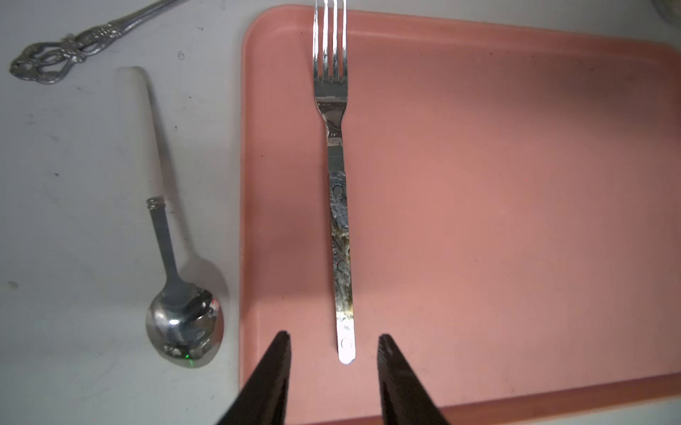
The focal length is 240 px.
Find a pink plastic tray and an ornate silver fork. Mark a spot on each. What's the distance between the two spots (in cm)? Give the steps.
Pink plastic tray: pixel (511, 133), depth: about 19.0 cm
Ornate silver fork: pixel (330, 83), depth: about 17.0 cm
Gap in the image plane: about 14.7 cm
Depth gap = 19.0 - 17.0 = 2.0 cm
Distance = sqrt(gap in the image plane^2 + depth gap^2) = sqrt(14.7^2 + 2.0^2) = 14.8 cm
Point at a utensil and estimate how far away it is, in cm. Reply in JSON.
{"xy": [183, 315], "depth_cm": 14.0}
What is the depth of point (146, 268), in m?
0.149
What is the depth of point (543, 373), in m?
0.180
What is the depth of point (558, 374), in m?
0.181
